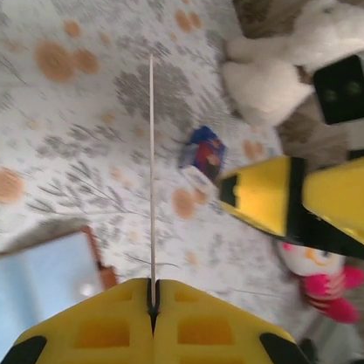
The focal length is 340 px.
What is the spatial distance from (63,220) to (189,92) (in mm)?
289

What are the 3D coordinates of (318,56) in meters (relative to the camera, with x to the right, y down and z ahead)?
(0.194, -0.181, 0.503)

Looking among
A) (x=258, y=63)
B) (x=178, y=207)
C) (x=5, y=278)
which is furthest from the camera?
(x=258, y=63)

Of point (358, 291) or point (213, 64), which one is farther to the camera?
point (358, 291)

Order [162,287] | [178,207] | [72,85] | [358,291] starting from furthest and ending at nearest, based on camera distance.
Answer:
[358,291] → [178,207] → [72,85] → [162,287]

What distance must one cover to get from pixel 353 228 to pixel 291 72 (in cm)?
43.6

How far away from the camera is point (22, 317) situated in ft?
0.782

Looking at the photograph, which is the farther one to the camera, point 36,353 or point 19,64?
point 19,64

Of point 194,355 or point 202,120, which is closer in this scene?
point 194,355

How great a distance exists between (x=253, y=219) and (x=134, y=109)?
0.744 ft

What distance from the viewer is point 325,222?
0.797 ft

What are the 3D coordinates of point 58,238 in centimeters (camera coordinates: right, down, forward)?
(-10.0, 4.6, 26.7)

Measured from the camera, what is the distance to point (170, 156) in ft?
1.418

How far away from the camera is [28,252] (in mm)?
249

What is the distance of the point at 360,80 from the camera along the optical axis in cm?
21.5

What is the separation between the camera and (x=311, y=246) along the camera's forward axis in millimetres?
252

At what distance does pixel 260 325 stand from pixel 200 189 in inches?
15.47

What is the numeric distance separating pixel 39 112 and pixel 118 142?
93 millimetres

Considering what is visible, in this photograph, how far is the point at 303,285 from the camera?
612 millimetres

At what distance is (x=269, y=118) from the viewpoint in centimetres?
57.0

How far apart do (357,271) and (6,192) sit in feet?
1.919

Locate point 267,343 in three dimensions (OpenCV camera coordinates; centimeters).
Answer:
(1.5, 2.8, 6.2)

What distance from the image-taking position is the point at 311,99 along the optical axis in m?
0.702
